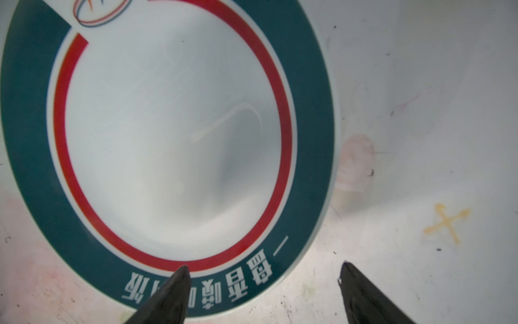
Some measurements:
Query: What distance lies between the green-rimmed plate near x=168, y=134 and the tips of the gripper, in millimeters? Digits only.
Result: 101
Query: What is the depth gap between the gripper fingertips and the orange cross near x=447, y=223, along the approach direction only, in millimeters? Digits only.
Result: 22
Query: How far left/right must the TCP travel to sit in line with the orange cross near x=447, y=223, in millimeters? Digits only. Count left as positive.
Result: -112
Query: wrist camera: gripper needs up or down to point at the orange cross near x=447, y=223?
Result: up
